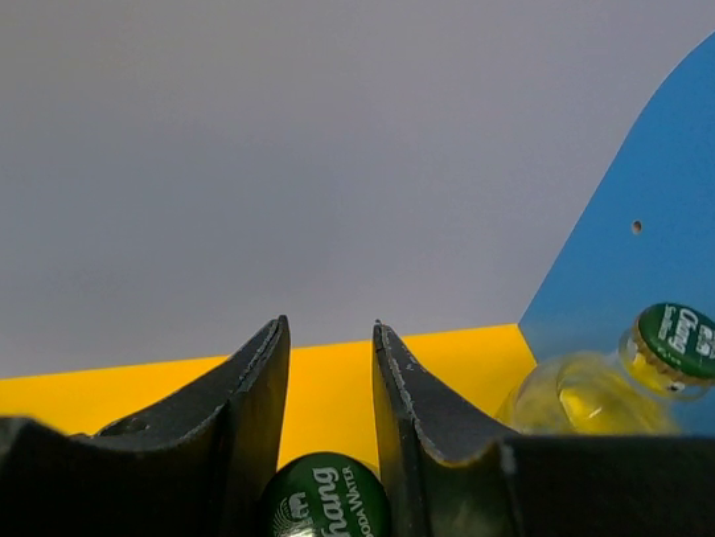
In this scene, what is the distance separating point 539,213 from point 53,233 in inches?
17.98

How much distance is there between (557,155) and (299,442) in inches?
14.15

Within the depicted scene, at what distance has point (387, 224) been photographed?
1.638 feet

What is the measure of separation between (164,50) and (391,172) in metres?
0.204

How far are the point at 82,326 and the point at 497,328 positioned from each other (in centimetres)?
39.3

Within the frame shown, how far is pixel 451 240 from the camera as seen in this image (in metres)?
0.536

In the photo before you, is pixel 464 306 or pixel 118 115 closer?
pixel 118 115

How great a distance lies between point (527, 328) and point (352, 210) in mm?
196

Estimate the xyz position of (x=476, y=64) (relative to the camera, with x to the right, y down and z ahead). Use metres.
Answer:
(0.091, -0.156, 0.396)

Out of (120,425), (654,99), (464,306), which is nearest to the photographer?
(120,425)

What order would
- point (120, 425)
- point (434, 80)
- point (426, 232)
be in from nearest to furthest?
point (120, 425)
point (434, 80)
point (426, 232)

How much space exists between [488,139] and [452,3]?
0.127 m

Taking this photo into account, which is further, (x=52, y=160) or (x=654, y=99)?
(x=52, y=160)

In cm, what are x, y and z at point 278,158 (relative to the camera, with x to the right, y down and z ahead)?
(-6.4, -8.9, 41.7)

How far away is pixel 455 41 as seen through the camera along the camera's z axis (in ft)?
1.243

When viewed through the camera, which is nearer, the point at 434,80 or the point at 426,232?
the point at 434,80

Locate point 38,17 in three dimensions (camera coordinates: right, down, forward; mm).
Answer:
(-191, -150, 306)

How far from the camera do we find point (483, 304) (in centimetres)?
63.4

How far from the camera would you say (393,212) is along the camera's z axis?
489 mm

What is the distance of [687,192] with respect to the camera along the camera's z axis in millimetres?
223

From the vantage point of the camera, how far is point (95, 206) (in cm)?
40.9

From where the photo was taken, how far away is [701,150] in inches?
8.48

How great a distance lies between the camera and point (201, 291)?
0.506 meters
